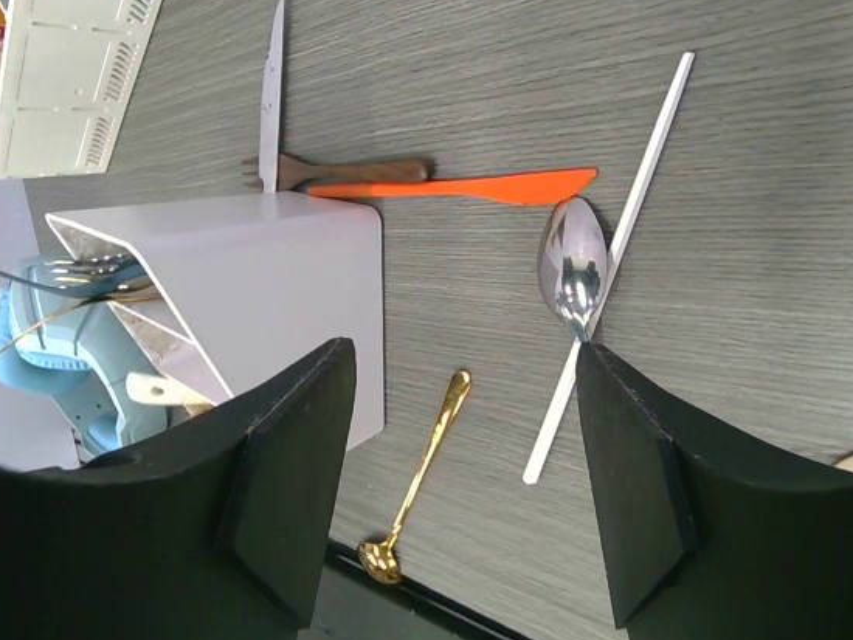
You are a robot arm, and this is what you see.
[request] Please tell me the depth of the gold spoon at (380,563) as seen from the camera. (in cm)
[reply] About 40.1 cm.
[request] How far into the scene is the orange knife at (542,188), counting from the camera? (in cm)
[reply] About 26.9 cm.
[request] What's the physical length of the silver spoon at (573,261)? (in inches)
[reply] About 2.3 in.
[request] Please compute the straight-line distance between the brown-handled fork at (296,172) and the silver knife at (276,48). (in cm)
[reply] About 7.4 cm.
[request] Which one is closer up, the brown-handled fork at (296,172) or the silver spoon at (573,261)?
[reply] The silver spoon.
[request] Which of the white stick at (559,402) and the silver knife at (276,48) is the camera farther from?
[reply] The silver knife.
